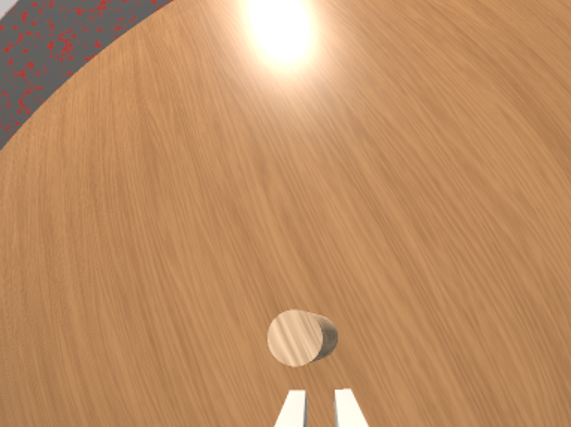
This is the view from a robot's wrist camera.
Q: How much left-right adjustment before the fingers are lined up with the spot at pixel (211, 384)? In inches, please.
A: 2.8 to the left
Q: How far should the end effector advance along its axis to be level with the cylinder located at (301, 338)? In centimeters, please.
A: 5.5
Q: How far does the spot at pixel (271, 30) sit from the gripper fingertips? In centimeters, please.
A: 31.4
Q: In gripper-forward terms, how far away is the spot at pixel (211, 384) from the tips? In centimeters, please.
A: 8.6
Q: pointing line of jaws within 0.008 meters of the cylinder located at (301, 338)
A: No
